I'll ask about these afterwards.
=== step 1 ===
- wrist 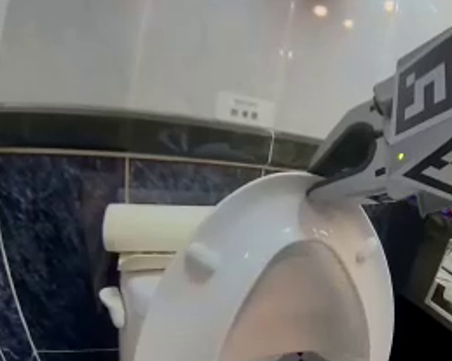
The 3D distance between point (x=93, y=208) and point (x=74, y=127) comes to 128 millimetres.
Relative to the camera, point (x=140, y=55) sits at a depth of 399 millimetres.
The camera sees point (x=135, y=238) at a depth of 379 millimetres.
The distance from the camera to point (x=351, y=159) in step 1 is 260 millimetres.
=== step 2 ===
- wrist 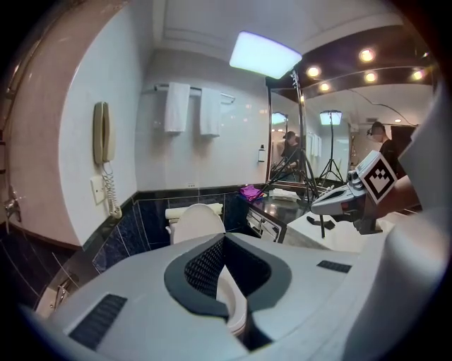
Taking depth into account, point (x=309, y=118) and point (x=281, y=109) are 497 millimetres apart.
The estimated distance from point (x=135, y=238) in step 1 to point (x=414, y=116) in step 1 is 366 millimetres.
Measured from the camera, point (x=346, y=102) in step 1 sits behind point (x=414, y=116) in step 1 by 355 millimetres.
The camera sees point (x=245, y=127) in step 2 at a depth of 885 millimetres.
